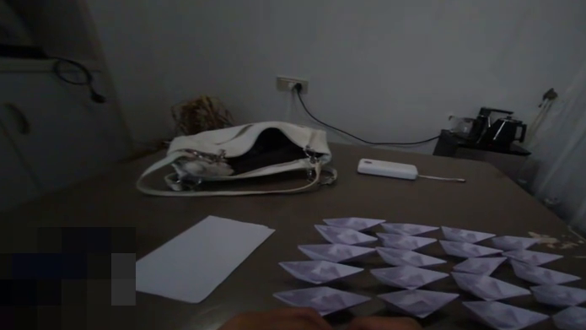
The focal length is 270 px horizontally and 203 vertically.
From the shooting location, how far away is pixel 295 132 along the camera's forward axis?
0.605 m

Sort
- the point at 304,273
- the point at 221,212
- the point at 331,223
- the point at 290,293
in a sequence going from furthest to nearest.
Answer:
the point at 221,212
the point at 331,223
the point at 304,273
the point at 290,293

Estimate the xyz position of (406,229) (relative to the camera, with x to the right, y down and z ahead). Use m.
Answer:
(0.168, 0.132, 0.375)

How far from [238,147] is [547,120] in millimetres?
1591

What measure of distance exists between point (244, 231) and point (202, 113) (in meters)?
1.153

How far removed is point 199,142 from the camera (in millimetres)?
630

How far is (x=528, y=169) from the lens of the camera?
1.240 m

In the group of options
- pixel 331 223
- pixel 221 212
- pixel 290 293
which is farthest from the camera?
pixel 221 212

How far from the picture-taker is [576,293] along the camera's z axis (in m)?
0.226

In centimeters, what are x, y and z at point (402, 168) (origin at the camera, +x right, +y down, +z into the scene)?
(25.9, 1.0, 61.3)

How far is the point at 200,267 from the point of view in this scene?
344 mm

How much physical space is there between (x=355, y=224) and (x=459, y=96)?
1319mm

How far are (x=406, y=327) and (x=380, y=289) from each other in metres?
0.102

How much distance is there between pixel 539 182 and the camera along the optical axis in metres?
1.111

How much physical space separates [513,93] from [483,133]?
315 mm

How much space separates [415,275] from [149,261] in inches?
12.49

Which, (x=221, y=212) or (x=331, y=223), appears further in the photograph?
(x=221, y=212)

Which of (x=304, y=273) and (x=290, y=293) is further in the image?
(x=304, y=273)

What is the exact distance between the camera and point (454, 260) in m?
0.305

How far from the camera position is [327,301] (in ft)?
0.875

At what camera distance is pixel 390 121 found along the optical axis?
1.428 m

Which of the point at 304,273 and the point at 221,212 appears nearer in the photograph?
the point at 304,273

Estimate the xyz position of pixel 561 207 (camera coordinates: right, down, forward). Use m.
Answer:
(1.211, 0.255, 0.920)
